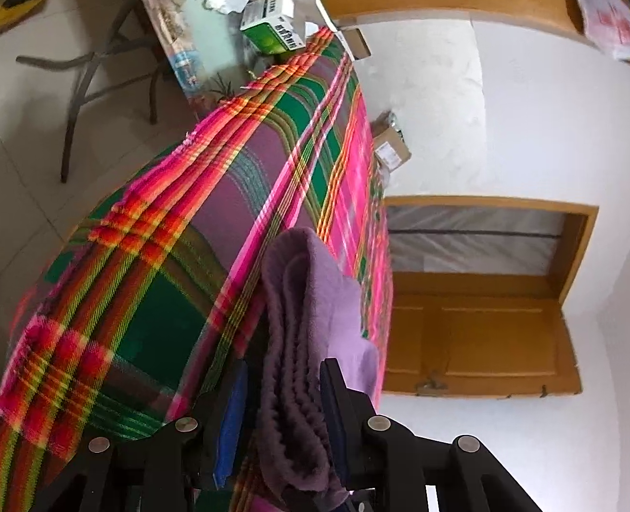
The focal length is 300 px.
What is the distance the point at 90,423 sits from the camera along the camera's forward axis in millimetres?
63

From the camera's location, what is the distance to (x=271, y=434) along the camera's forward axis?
0.361 ft

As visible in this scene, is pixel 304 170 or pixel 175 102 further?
pixel 175 102

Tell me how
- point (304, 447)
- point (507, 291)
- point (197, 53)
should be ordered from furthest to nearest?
point (507, 291) → point (197, 53) → point (304, 447)

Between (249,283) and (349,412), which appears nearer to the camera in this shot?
(349,412)

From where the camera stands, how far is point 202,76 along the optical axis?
0.943ft

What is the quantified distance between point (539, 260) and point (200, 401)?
257.0 centimetres

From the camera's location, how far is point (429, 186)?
5.054 feet

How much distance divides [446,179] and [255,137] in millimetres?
1547

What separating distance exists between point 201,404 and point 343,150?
1.151 feet

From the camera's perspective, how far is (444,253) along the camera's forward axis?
7.036ft

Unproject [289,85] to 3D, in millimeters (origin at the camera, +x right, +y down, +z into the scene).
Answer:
(-20, -161, 246)

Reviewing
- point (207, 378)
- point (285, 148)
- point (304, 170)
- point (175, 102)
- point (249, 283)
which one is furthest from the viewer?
point (175, 102)

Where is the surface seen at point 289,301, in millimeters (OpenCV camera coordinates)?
(-13, 25, 158)

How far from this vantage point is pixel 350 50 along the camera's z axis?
1075mm

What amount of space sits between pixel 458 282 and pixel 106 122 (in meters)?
2.34

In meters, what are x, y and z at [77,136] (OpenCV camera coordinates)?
(-0.639, -0.360, 0.579)

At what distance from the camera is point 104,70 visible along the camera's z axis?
24.12 inches

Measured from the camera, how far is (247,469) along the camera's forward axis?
0.486ft

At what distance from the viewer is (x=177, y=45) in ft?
0.81

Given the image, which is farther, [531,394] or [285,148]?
[531,394]

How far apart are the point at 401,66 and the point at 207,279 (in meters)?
1.45

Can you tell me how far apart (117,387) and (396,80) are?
1.51 metres
